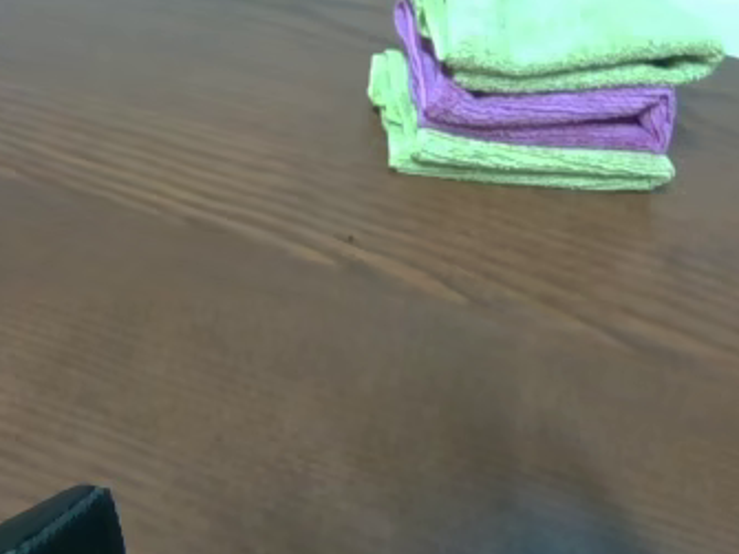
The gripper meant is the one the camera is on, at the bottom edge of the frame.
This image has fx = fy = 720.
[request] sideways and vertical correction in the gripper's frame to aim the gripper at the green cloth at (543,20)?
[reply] Right by 4.9 cm, up by 2.9 cm.
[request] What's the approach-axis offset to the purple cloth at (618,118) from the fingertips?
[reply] 30.2 cm.
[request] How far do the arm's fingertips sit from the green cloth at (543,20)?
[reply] 30.5 cm.
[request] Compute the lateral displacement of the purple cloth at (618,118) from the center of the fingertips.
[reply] Right by 9.1 cm.
